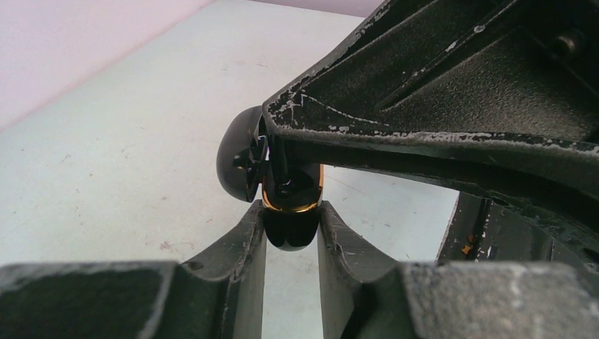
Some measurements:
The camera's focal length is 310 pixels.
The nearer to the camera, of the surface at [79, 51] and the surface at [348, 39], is the surface at [348, 39].
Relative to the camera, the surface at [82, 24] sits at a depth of 58 cm.
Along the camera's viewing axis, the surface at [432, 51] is 9 cm out.
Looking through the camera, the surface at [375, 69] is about 9 cm away.
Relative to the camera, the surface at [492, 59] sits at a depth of 8 cm.
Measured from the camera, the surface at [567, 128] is 7 cm away.
